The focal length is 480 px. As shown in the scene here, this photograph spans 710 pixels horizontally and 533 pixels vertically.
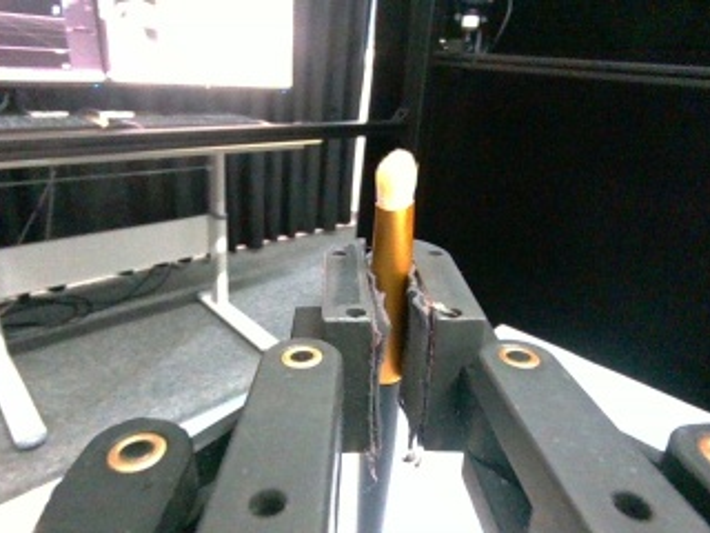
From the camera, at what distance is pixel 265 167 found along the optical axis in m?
2.425

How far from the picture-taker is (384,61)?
1.414 m

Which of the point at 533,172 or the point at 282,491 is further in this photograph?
the point at 533,172

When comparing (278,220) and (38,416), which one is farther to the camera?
(278,220)

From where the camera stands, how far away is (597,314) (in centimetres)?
128.2

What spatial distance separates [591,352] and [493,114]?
70.6 cm

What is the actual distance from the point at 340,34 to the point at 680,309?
1961 mm

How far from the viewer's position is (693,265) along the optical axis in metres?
1.118

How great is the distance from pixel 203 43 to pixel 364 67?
1282mm

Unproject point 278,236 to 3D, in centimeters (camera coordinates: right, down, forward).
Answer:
(-42.7, -16.6, 267.1)

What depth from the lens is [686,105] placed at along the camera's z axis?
1.073m

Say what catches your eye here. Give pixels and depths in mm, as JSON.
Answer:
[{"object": "pen", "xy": [393, 260], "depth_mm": 94}]

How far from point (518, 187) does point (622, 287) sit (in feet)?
1.230

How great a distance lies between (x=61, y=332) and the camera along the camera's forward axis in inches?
67.11

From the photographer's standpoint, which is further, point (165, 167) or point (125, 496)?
point (165, 167)

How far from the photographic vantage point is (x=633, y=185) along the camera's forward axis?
3.845 ft

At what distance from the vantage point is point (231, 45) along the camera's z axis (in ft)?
5.039

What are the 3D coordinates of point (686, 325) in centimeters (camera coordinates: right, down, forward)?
(77.4, 13.7, 114.7)
